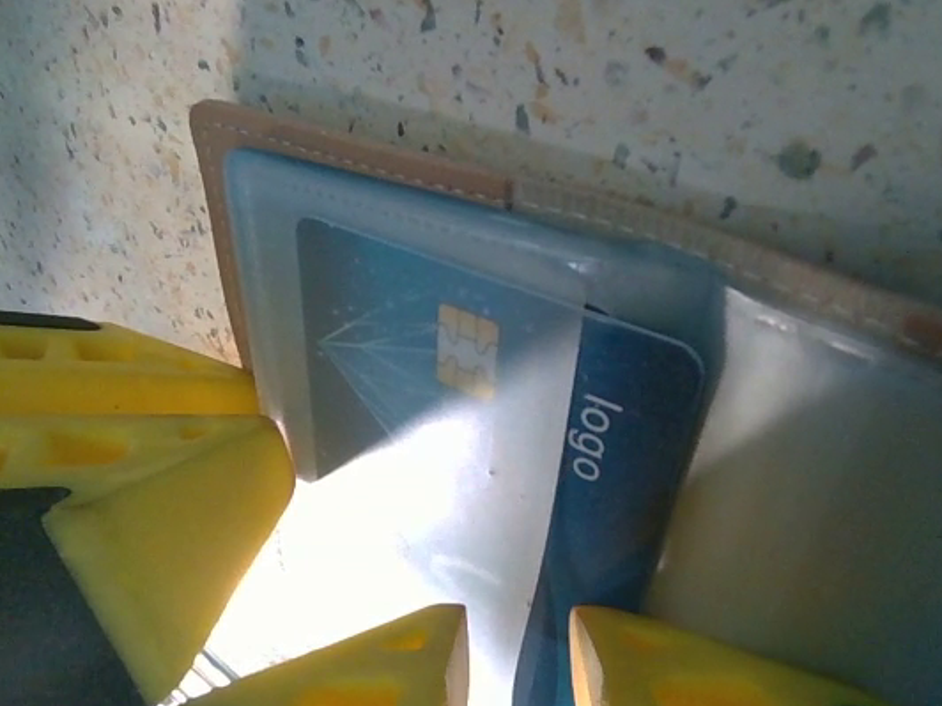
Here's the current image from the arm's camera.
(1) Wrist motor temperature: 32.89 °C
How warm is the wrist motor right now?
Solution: The wrist motor is at 32.89 °C.
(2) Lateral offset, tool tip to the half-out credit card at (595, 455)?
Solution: right: 0.008 m
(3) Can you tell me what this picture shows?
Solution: Yellow gripper fingers are near a brown-edged holder with clear plastic pockets and a blue chip card inside, lying on a speckled surface.
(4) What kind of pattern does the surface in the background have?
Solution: Multicoloured speckles on off-white
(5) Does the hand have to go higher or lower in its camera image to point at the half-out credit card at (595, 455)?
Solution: up
